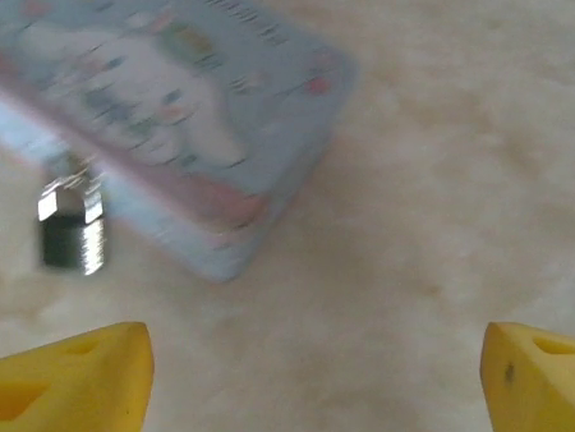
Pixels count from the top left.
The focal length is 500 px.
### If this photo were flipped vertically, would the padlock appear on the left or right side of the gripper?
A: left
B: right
A: left

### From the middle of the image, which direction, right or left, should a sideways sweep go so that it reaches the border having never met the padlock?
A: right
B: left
A: right

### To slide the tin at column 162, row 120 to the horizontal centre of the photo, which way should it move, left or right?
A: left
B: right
B: right

